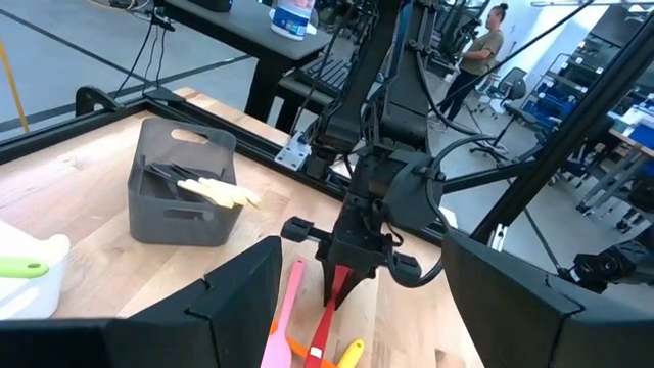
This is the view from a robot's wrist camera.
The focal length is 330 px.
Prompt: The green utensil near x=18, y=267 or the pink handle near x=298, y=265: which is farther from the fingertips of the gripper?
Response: pink handle

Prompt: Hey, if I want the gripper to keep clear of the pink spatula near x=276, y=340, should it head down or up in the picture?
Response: up

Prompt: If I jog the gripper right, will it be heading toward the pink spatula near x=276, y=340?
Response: no

